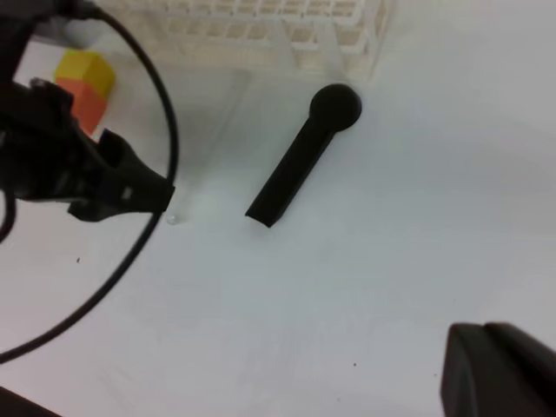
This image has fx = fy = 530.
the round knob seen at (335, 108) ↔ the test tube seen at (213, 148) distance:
4.4 inches
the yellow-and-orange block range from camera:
18.2 inches
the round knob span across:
1.6 inches
